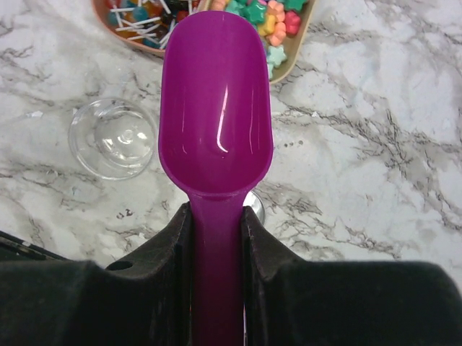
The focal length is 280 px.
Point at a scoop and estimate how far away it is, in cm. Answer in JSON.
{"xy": [215, 137], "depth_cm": 15.3}
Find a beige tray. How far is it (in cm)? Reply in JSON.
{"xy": [292, 43], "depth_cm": 30.7}
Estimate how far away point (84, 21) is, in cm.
29.8
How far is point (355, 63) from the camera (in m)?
0.334
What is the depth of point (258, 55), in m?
0.160
